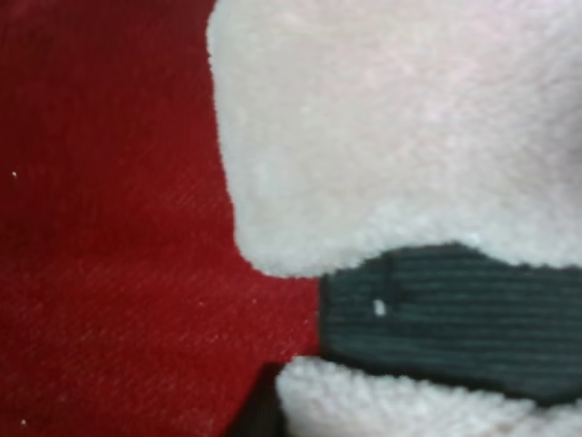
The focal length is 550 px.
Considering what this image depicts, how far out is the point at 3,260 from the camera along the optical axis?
17.8cm
